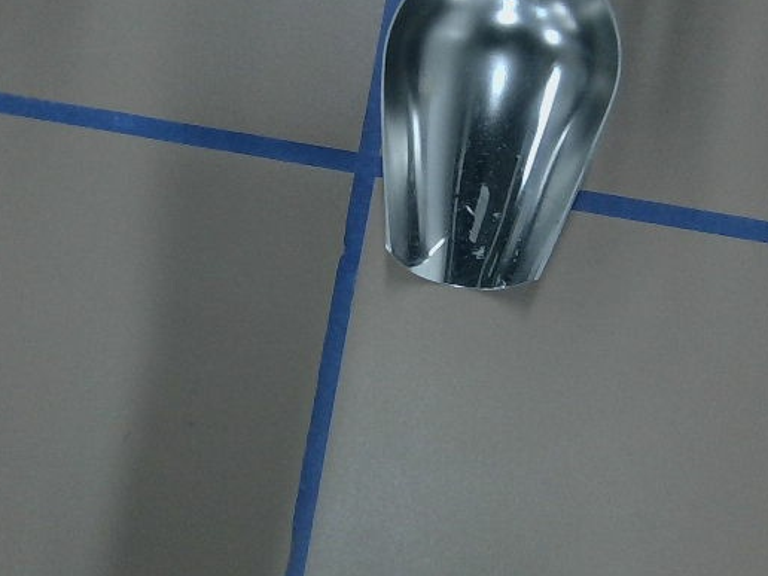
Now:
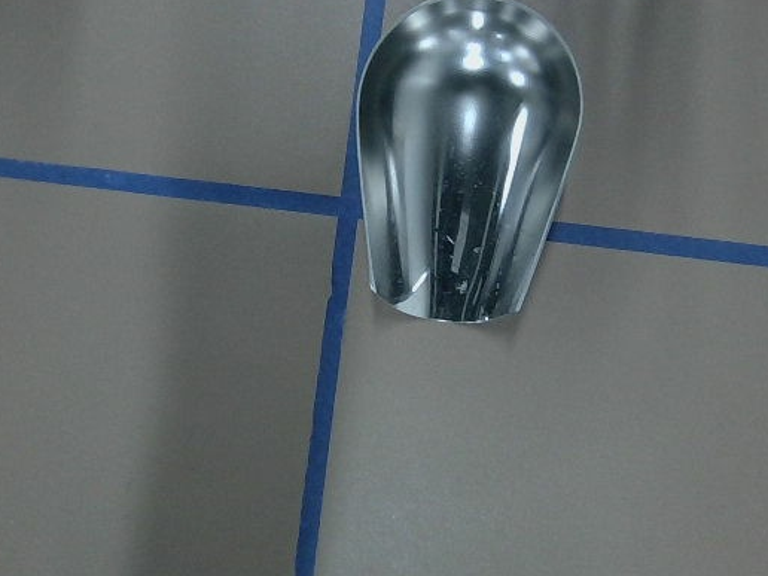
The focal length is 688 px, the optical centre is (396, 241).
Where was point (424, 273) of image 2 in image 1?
[442, 237]
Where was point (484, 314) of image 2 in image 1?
[501, 282]
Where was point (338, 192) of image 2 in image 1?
[356, 148]
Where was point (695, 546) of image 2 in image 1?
[700, 528]
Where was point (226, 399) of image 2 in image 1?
[230, 355]
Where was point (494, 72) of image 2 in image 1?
[528, 29]
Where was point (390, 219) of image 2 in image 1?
[410, 178]
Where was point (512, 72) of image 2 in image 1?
[547, 29]
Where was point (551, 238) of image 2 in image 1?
[575, 207]
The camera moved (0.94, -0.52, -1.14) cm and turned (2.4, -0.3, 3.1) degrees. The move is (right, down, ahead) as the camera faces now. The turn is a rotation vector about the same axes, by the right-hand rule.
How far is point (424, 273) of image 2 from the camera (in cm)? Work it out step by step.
Match in image 1: (442, 237)
Lens distortion: small
With the camera's turn undone = (442, 237) rotated by (-2.4, 0.3, -3.1) degrees = (446, 263)
Shift in x = 446 − 424 = 22 px
Pixels from centre = 446 − 396 = 50 px
Depth = (focal length × move right − pixels from centre × move ahead) ÷ shift = (688 × 0.94 − 50 × (-1.14)) ÷ 22 = (646.72 − (-57)) ÷ 22 = 703.72 ÷ 22 = 32.0 cm
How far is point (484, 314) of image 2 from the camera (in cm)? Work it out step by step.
Match in image 1: (501, 282)
Lens distortion: small
With the camera's turn undone = (501, 282) rotated by (-2.4, 0.3, -3.1) degrees = (508, 305)
Shift in x = 508 − 484 = 24 px
Pixels from centre = 508 − 396 = 112 px
Depth = (focal length × move right − pixels from centre × move ahead) ÷ shift = (688 × 0.94 − 112 × (-1.14)) ÷ 24 = (646.72 − (-127.68)) ÷ 24 = 774.4 ÷ 24 = 32.3 cm
